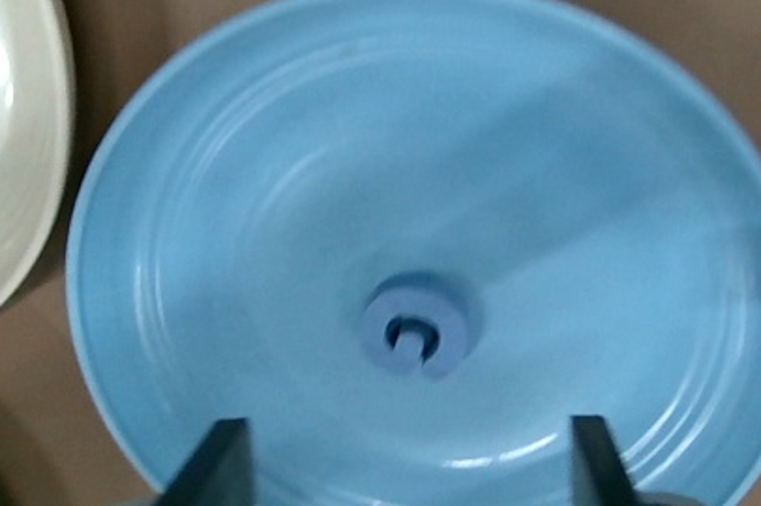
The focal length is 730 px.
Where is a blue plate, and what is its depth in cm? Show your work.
Position in the image: (606, 192)
Endpoints: (125, 450), (742, 132)
Apparent size = √((742 - 125)² + (450 - 132)²) = 694 px
Physical size ≈ 18.7 cm
Depth = focal length × physical size / apparent size = 730 × 18.7 / 694 = 19.7 cm
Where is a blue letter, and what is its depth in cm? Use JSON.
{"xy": [415, 327], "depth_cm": 20.8}
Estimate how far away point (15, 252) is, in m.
0.198
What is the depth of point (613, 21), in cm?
18.4
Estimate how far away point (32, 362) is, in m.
0.239
